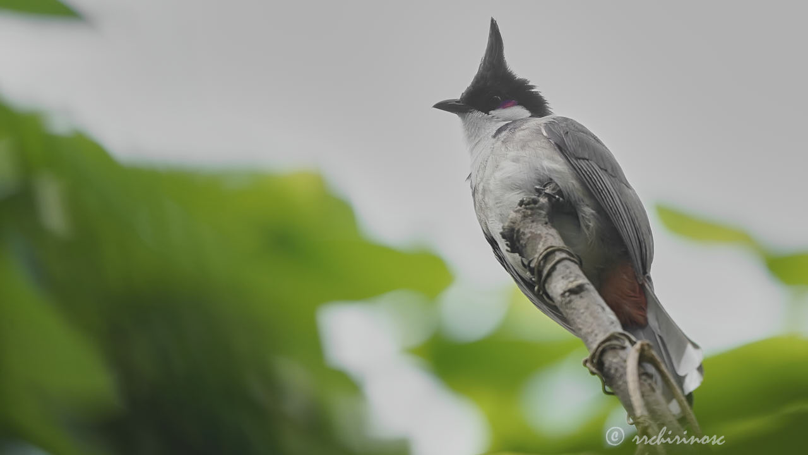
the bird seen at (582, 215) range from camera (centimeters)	41
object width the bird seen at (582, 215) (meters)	0.06
